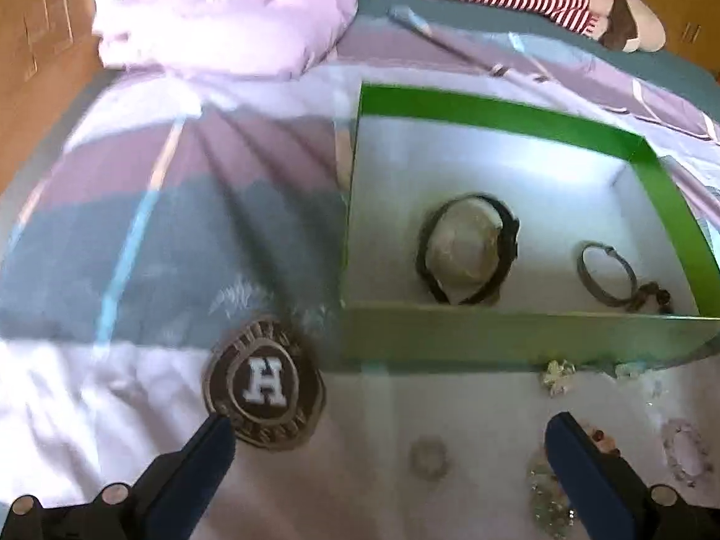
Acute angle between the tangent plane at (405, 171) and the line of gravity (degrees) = 88
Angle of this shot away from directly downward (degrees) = 35
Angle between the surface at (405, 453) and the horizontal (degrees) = 0
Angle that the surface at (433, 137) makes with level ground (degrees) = 85
